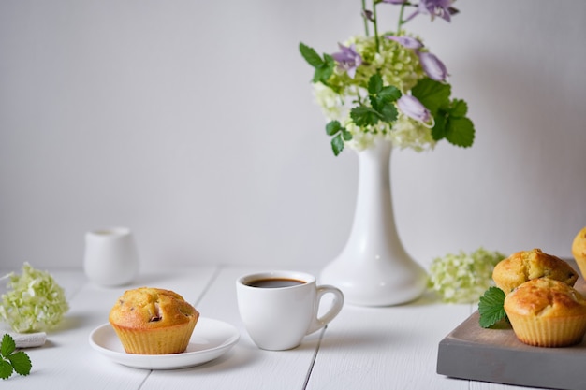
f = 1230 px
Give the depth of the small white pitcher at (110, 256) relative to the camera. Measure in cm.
125.0 centimetres
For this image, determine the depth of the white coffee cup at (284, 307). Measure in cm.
101.9 centimetres
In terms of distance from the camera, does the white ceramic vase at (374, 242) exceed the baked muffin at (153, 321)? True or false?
true
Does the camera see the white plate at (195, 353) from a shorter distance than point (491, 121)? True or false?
true
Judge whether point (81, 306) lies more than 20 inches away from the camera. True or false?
true
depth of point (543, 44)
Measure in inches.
50.0 inches
